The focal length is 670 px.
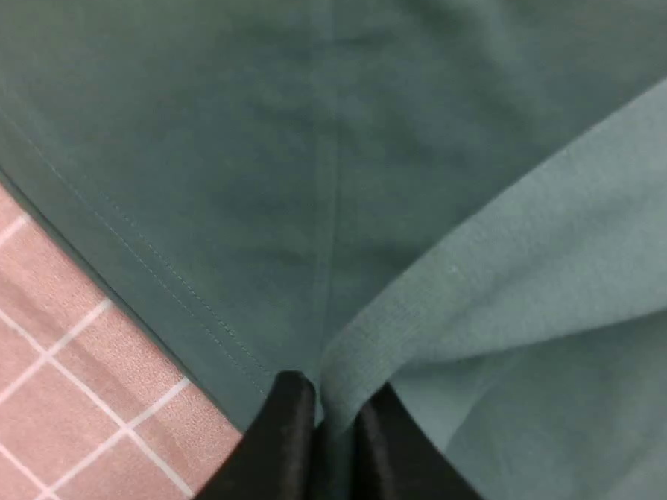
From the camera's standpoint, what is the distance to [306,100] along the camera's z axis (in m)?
0.200

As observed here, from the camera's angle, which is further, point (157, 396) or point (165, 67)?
point (157, 396)

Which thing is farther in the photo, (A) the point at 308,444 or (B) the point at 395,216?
(B) the point at 395,216

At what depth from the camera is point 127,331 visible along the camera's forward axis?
0.231m

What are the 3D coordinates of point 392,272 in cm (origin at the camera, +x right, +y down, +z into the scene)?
(1.9, 0.7, 21.3)

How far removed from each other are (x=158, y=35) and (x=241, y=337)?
10.0 cm

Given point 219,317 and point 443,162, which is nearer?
point 443,162

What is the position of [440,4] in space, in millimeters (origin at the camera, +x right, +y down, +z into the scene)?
(29, -68, 187)

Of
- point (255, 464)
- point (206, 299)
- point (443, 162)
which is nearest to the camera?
point (255, 464)

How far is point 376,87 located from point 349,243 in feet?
0.159

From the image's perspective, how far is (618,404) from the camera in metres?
0.219

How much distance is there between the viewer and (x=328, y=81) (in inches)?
7.76

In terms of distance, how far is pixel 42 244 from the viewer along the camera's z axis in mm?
226

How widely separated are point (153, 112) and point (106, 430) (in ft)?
0.388

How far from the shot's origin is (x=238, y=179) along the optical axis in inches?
8.32

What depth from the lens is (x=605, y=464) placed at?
0.740 feet

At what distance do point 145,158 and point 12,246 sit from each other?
0.058 meters

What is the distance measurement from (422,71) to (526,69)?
29 mm

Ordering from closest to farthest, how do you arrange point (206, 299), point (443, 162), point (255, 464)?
point (255, 464) → point (443, 162) → point (206, 299)

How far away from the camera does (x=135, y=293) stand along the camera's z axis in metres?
0.227

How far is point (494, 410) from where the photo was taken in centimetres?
22.1

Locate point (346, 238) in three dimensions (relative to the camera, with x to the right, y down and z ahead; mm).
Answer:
(4, -4, 212)
